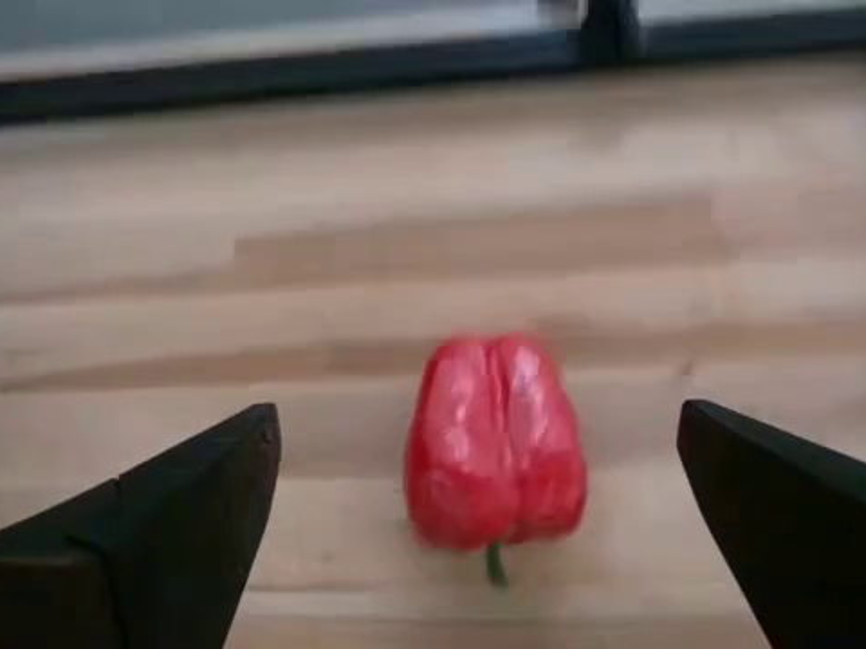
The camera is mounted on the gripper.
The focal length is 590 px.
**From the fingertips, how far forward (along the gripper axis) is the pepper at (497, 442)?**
~83 millimeters.

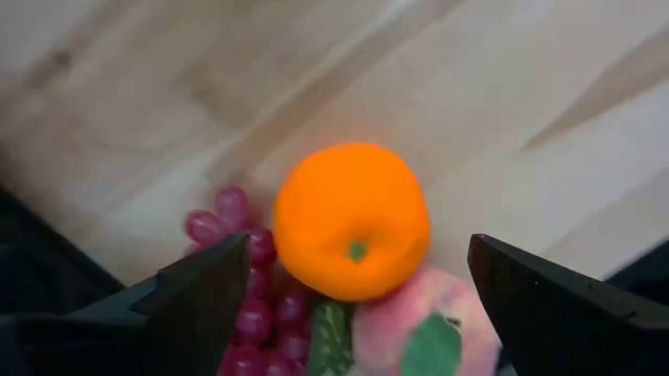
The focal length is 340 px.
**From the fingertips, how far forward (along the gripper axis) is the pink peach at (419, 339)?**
~33 millimeters.

